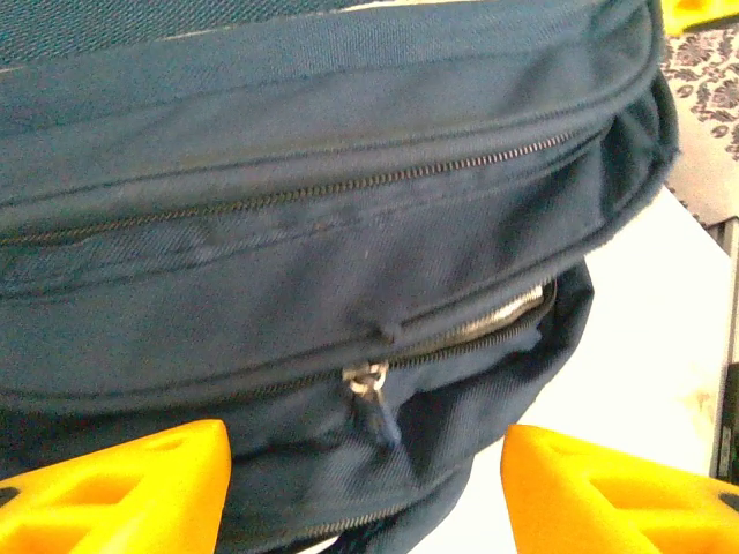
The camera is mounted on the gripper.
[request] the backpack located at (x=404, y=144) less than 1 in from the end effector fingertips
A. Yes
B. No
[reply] B
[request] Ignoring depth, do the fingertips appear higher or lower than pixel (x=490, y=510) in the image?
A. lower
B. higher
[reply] B
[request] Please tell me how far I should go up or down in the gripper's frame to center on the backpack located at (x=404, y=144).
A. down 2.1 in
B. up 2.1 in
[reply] B
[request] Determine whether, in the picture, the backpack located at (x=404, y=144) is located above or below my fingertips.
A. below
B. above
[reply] B
